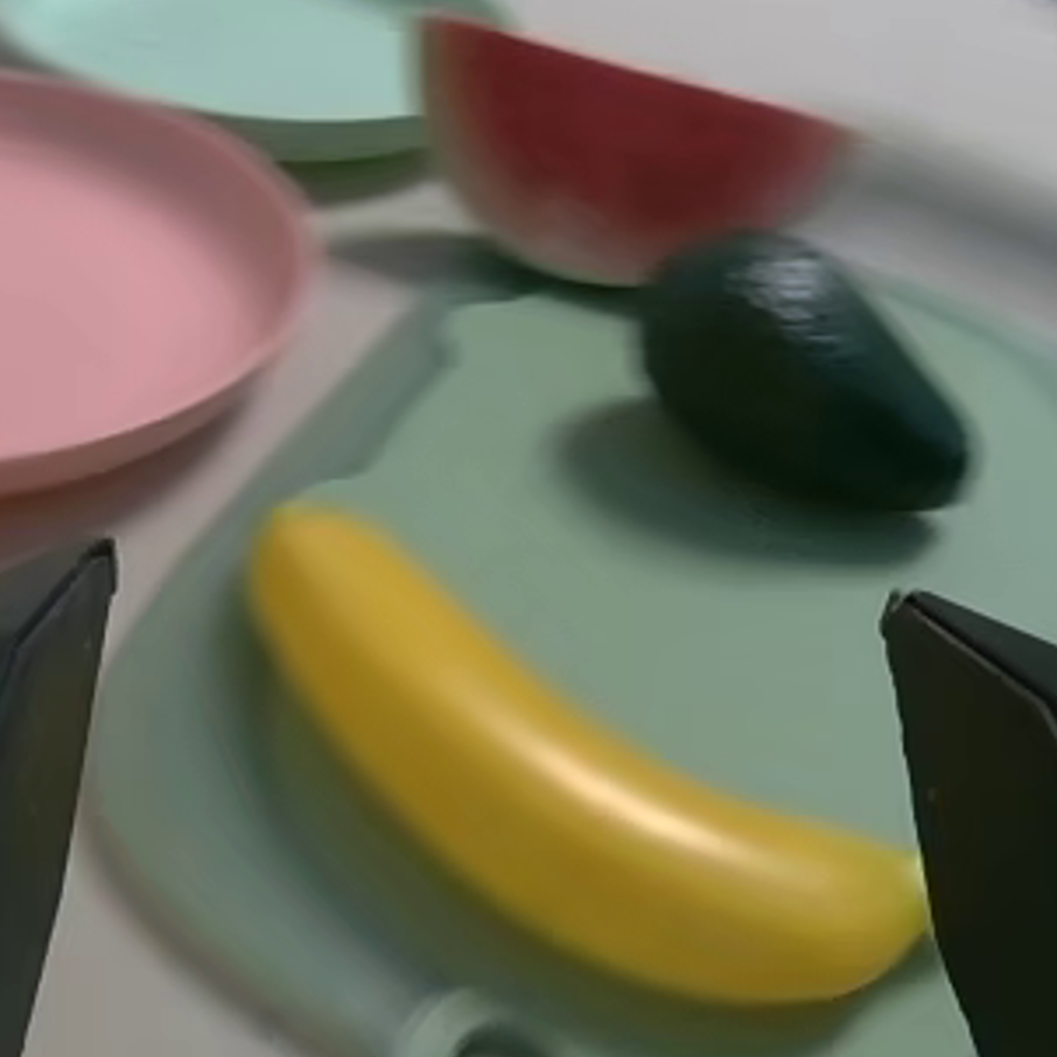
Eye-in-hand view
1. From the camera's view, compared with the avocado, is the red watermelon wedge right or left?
left
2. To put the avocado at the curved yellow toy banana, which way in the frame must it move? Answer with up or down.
down
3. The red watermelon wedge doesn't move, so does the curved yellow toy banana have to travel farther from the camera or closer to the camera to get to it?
farther
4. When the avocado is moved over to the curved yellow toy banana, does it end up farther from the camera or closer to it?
closer
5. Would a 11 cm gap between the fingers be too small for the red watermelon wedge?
no
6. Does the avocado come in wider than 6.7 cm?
no
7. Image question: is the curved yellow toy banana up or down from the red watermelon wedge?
down
